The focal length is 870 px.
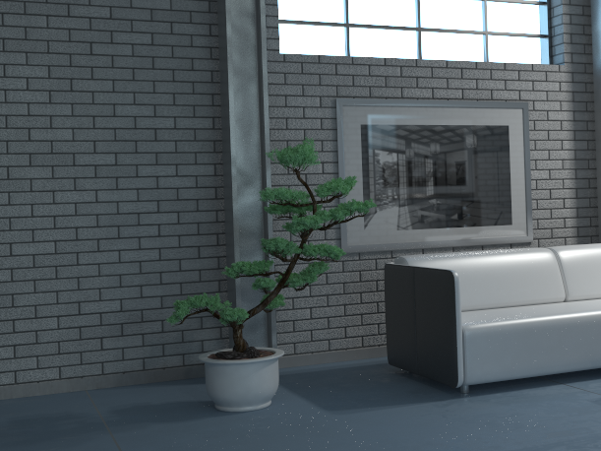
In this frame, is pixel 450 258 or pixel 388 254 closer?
pixel 450 258

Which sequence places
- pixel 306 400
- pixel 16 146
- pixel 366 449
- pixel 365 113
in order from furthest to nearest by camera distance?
pixel 365 113 → pixel 16 146 → pixel 306 400 → pixel 366 449

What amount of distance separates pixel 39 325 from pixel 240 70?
1875mm

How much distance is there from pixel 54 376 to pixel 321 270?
1770mm

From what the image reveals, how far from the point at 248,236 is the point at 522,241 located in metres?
2.09

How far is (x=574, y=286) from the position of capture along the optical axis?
536cm

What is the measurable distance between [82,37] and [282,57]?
1221 millimetres

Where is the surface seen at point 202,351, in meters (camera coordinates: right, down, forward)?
(-0.60, 0.77, 5.43)

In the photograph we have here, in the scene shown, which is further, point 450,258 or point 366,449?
point 450,258

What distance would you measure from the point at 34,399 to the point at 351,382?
1.77 metres

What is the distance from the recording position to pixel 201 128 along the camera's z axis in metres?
5.42

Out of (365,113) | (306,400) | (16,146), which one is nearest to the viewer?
(306,400)

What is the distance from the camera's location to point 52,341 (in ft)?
16.9

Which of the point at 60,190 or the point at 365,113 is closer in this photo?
the point at 60,190

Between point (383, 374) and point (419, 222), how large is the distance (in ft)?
3.89

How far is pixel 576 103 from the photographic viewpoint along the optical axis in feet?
20.8

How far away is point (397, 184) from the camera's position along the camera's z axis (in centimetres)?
584

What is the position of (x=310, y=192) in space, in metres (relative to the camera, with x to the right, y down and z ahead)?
(0.05, -0.16, 4.34)

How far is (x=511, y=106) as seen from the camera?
6123 mm

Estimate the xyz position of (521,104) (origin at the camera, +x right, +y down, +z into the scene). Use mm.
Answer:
(1590, -866, 6149)

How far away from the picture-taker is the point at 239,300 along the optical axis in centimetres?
519

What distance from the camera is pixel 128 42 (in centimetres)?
527

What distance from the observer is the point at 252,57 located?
5294mm
